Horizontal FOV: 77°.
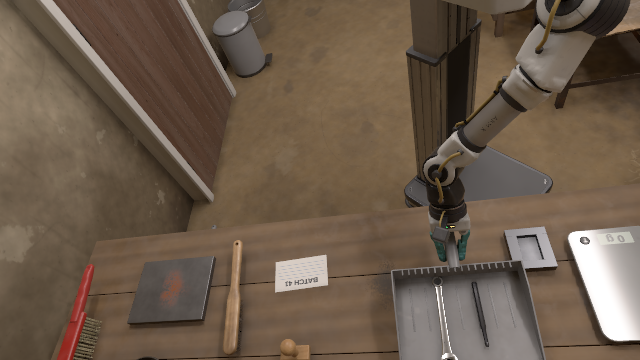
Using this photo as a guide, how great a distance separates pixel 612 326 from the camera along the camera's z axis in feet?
2.372

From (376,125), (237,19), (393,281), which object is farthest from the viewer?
(237,19)

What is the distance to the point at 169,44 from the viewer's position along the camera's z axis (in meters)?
2.036

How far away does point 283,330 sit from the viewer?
885 millimetres

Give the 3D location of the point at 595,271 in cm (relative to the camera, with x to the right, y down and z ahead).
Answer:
(53.5, 17.8, 78.2)

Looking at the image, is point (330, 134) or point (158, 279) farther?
point (330, 134)

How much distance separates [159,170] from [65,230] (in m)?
0.632

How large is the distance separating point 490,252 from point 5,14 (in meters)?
1.600

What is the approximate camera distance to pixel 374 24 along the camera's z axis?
2826 millimetres

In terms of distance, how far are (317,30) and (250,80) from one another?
634 mm

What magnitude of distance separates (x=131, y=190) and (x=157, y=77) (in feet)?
1.791

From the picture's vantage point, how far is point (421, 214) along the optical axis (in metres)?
0.965

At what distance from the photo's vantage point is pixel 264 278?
0.970 m

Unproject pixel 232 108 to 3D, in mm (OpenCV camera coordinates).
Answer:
(-581, -475, 2676)

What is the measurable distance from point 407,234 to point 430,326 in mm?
232

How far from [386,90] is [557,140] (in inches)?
37.40

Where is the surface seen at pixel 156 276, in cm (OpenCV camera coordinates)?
(-41.8, 24.7, 103.1)

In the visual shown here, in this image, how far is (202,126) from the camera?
2.268 metres

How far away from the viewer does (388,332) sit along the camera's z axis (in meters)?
0.828

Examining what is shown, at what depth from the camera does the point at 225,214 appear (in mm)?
2171

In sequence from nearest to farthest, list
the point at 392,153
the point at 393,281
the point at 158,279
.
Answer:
the point at 393,281
the point at 158,279
the point at 392,153

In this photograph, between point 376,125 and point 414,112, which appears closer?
point 414,112

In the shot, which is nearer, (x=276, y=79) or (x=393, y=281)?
(x=393, y=281)
